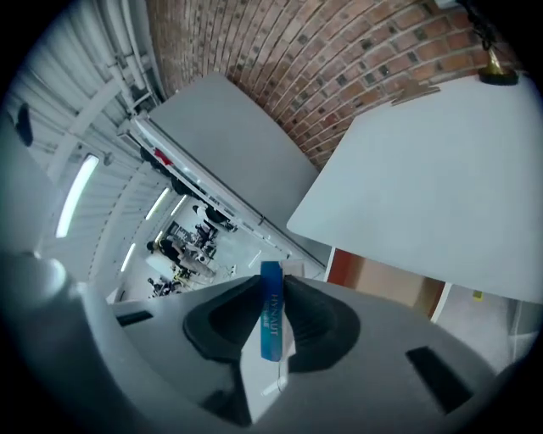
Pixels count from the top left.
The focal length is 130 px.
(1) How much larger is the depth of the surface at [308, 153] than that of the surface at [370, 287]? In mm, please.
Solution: It's 551 mm farther away.
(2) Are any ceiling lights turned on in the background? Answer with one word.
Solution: Yes
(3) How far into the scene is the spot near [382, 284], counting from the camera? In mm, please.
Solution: Around 260 mm.
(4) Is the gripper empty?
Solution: No, it is holding a small blue item.
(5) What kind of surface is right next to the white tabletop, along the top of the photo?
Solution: A brick wall
